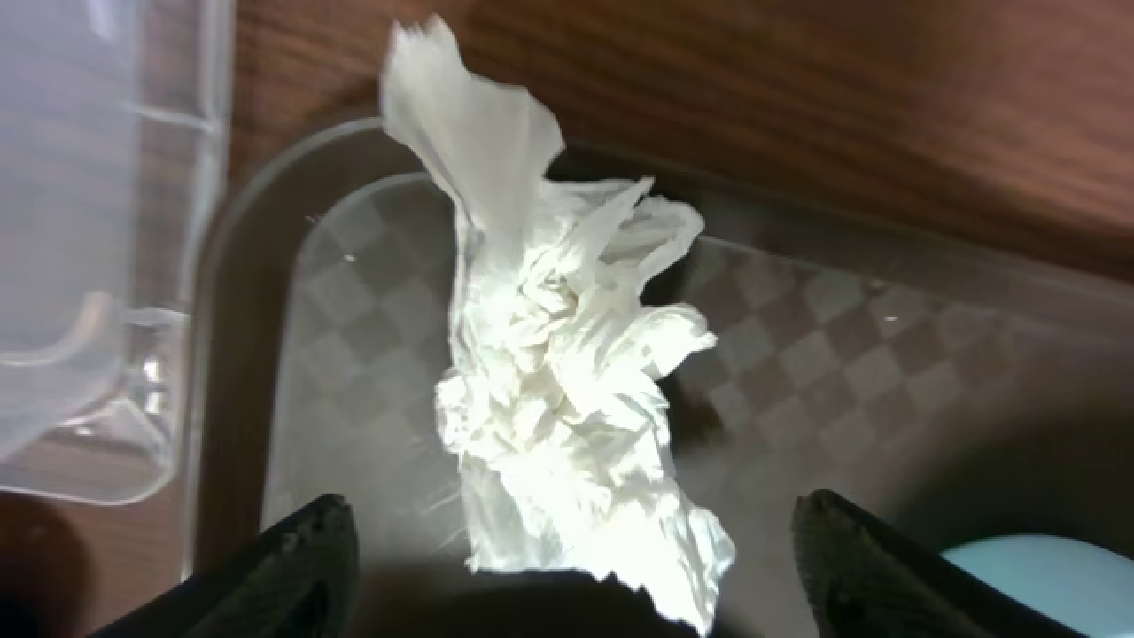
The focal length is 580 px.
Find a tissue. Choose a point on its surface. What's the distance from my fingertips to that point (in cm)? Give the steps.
Where the fingertips would meet: at (565, 524), depth ≈ 9.5 cm
Tissue: at (553, 426), depth ≈ 12.4 cm
Ahead = object depth − fingertip depth = 12.4 − 9.5 = 2.9 cm
Right of the fingertips ≈ -0.3 cm
Down from the fingertips ≈ -1.1 cm
Distance = √(ahead² + right² + down²) = √(2.9² + (-0.3)² + (-1.1)²) = 3.1 cm
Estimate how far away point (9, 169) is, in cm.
11.9
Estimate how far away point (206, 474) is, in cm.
14.4
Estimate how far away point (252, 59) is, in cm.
12.5
